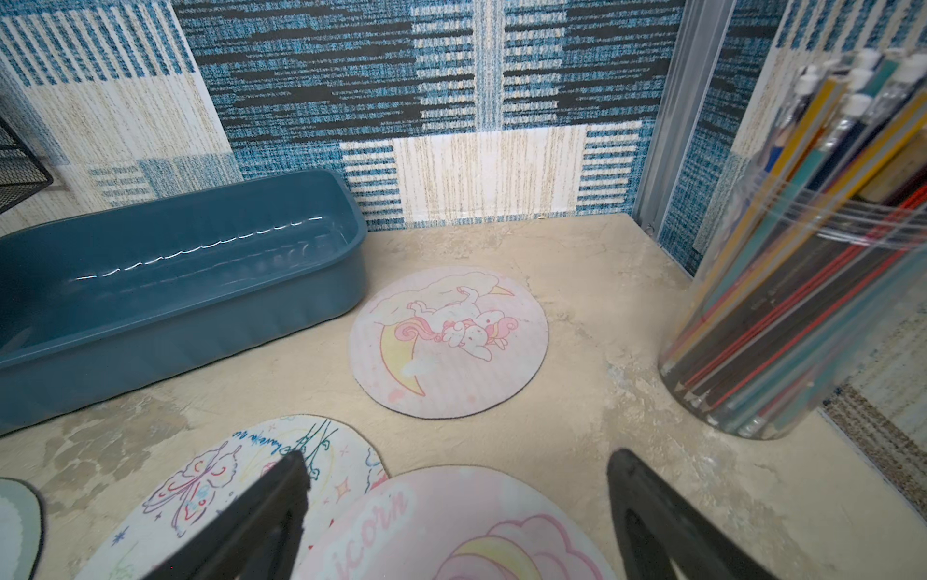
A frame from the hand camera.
Operator: Looking at this frame, how far are the fingertips from the alpaca coaster at 449,333, in metres? Roughly is fine.
Robot: About 0.21 meters
